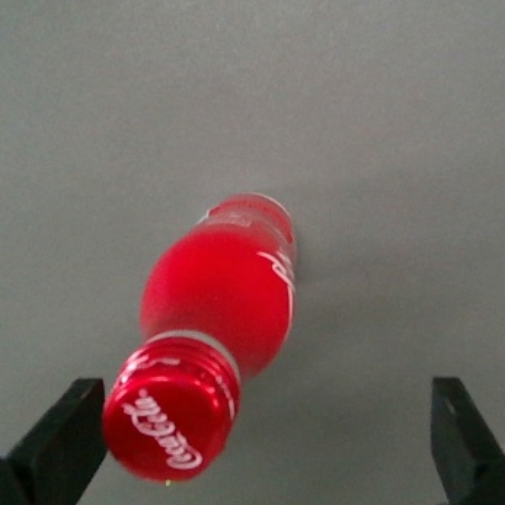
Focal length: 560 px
### what sideways move puts the gripper in line with the bottle seen at (221, 297), in m? Digits only. Positive means right.
-0.011

### In the hand cam, gripper up or down to aim squarely at the bottle seen at (221, 297)?
up

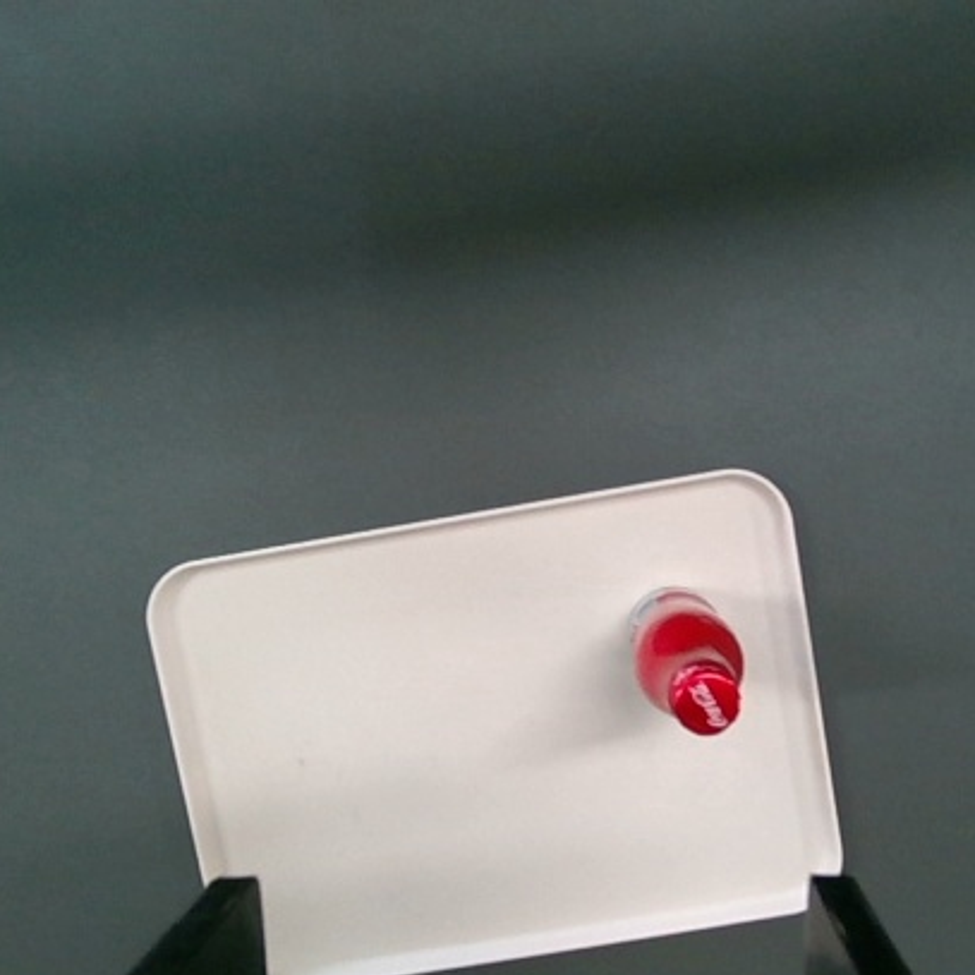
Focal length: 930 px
### what sideways move puts the gripper in line with the bottle seen at (686, 669), in m? Digits only. Count right as positive.
0.050

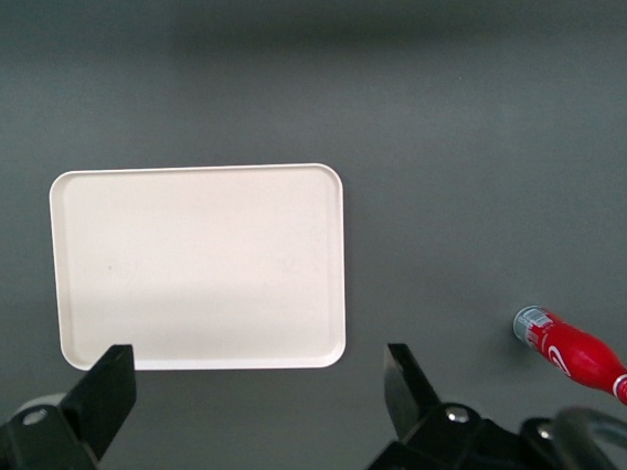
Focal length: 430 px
### what sideways move puts the gripper in line with the coke bottle seen at (575, 350), in m? Digits only. Positive means right.
0.319

